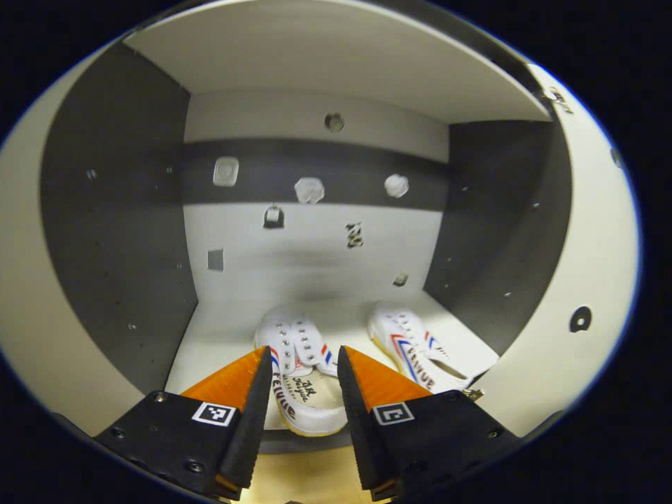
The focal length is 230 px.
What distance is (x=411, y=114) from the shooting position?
12.05 inches

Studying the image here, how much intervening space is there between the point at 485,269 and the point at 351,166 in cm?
30.0

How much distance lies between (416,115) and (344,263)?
13.18 inches

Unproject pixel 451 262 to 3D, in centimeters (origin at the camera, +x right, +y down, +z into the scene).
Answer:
(23.4, 2.3, 41.0)

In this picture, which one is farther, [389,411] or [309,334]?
[309,334]

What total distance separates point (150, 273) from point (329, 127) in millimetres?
317

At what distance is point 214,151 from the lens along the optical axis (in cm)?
24.3

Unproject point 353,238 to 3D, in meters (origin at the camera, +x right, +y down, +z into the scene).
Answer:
(0.029, -0.026, 0.373)

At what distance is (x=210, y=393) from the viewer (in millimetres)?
72

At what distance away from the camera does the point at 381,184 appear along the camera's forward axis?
34.6 cm

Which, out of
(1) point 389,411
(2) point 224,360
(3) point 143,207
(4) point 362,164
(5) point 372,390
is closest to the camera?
(1) point 389,411

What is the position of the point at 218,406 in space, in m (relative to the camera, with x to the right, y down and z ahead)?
(-0.043, 0.070, 0.059)

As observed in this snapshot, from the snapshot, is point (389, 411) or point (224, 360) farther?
point (224, 360)

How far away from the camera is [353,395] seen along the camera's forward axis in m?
0.09

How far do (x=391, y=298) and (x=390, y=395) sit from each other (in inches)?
15.24

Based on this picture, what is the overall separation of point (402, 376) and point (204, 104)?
1.290 ft

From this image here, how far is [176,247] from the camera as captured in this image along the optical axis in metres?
0.25

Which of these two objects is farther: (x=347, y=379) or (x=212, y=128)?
(x=212, y=128)

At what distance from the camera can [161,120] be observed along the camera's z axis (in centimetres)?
14.7

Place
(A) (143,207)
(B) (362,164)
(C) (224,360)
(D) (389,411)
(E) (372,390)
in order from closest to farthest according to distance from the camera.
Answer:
1. (D) (389,411)
2. (E) (372,390)
3. (A) (143,207)
4. (C) (224,360)
5. (B) (362,164)

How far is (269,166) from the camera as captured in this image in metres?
0.28

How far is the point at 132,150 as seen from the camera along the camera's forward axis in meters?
0.12

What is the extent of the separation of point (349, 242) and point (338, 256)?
3.3 centimetres
